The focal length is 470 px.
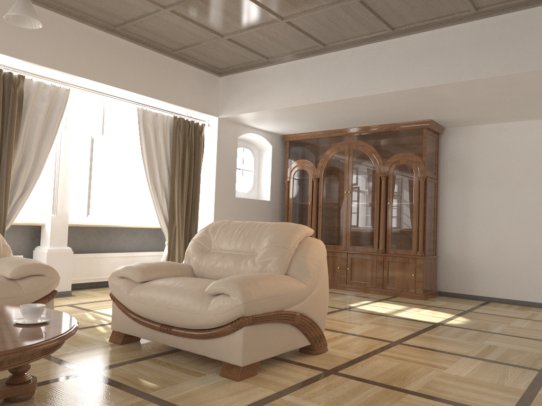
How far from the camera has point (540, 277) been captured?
223 inches

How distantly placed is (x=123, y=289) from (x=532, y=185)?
502 cm

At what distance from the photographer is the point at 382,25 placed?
4.62 meters

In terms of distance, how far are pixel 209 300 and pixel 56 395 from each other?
36.0 inches

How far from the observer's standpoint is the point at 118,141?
20.6 feet

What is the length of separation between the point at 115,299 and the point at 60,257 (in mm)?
2145

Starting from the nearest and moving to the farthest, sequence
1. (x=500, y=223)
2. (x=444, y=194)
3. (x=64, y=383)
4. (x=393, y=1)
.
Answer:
(x=64, y=383)
(x=393, y=1)
(x=500, y=223)
(x=444, y=194)

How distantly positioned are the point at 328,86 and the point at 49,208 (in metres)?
3.36

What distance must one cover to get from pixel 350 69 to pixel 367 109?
626 mm

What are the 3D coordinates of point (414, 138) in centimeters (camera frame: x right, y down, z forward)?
(188, -84, 616)

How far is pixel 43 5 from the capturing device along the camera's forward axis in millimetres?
4405

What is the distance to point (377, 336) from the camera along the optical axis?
382 centimetres

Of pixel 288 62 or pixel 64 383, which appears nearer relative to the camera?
pixel 64 383

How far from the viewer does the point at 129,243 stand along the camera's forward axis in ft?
20.7

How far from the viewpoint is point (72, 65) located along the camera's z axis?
4.70 meters

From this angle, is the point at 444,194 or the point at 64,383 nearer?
the point at 64,383

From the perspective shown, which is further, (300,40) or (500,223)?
(500,223)

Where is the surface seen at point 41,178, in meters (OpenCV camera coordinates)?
(-2.62, -0.27, 5.36)

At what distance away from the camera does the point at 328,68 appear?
5.33m

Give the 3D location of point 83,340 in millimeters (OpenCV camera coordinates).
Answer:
(-1341, 982, 3355)

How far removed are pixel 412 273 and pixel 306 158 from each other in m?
2.34

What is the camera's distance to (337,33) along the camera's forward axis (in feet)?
16.1

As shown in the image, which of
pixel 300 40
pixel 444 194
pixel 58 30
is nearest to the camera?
pixel 58 30
